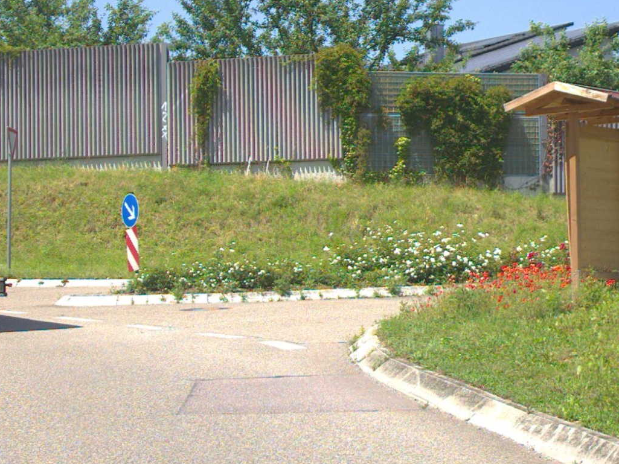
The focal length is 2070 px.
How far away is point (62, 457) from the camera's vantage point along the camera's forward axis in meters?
13.1

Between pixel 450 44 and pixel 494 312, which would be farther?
pixel 450 44

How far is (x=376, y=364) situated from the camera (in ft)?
65.1

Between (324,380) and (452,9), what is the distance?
130ft

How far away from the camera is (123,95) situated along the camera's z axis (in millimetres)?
54257

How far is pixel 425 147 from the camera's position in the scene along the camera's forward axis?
52241 mm

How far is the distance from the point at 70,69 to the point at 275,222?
8464 mm

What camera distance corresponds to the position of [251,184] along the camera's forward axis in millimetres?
51432

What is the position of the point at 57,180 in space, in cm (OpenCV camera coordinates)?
(-637, -128, 5241)

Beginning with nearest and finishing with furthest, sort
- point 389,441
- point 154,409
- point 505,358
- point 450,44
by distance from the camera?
point 389,441
point 154,409
point 505,358
point 450,44

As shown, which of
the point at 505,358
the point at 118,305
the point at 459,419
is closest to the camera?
the point at 459,419

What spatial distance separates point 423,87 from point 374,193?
3317 millimetres

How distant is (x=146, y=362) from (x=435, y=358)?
392 cm

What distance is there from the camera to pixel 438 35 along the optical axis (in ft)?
189

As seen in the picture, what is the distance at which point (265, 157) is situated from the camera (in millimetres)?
52916

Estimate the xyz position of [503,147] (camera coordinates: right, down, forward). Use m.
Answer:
(4.93, -2.12, 52.38)

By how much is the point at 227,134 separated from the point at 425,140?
202 inches

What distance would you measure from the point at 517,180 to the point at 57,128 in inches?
481

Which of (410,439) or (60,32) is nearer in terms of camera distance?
(410,439)

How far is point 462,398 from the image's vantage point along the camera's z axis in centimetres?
1581

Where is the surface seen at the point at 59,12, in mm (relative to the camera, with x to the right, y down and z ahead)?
(-7721, -6713, 63945)

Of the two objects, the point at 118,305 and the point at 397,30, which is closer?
the point at 118,305

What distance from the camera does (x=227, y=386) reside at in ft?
59.1
